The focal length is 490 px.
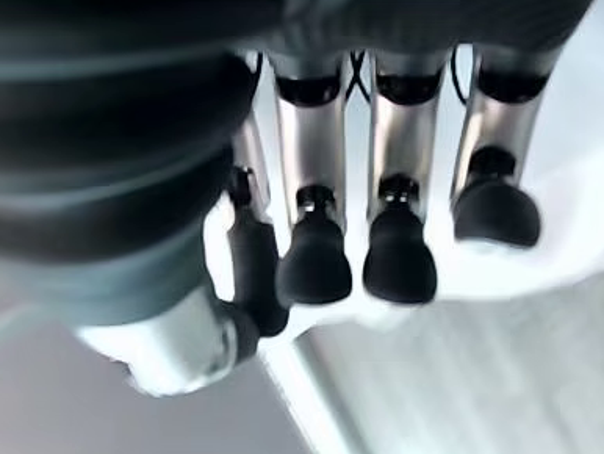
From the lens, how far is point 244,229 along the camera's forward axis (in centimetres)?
18.0

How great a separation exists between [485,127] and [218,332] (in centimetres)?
10.3

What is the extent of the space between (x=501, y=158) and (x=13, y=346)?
1108 mm

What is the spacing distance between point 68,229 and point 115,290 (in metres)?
0.02

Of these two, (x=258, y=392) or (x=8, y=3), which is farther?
(x=258, y=392)

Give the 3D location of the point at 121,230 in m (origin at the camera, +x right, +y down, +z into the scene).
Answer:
(-0.029, 0.001, 0.082)

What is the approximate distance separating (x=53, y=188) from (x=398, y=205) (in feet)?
0.30

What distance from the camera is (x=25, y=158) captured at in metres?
0.07

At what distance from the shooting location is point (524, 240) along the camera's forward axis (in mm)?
123

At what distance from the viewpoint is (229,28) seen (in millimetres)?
67

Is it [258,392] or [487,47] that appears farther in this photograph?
[258,392]

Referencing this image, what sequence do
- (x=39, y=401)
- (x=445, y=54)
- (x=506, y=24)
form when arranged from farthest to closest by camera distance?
(x=39, y=401), (x=445, y=54), (x=506, y=24)

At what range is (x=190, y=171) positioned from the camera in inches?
3.36

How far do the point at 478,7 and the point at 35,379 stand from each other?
114.3 centimetres

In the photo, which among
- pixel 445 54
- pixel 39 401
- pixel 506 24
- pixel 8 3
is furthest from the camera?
pixel 39 401

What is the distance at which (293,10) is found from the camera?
73 mm

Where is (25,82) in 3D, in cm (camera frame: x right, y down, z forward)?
(-3.2, -1.6, 6.3)

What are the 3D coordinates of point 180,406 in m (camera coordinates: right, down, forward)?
(-0.278, 0.413, 1.118)

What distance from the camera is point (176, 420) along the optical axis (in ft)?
3.65

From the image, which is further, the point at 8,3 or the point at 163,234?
the point at 163,234

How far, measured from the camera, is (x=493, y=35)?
0.09 meters

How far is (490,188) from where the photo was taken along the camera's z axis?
0.409 feet

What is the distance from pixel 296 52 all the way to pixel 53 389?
3.701ft
